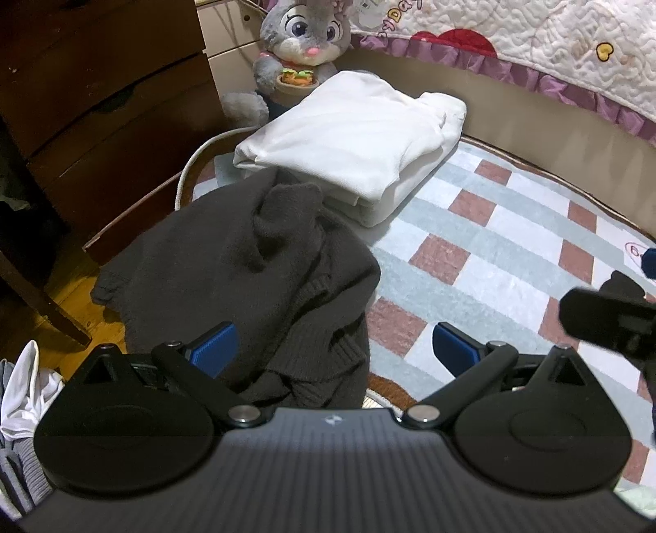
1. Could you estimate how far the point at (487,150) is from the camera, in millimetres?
approx. 579 mm
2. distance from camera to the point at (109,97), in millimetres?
approx. 317 mm
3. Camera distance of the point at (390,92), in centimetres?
approx. 53.8 cm
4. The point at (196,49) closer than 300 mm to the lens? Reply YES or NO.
NO
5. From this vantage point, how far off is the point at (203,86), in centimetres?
approx. 43.2 cm
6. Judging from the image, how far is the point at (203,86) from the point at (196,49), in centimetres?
approx. 7.1 cm
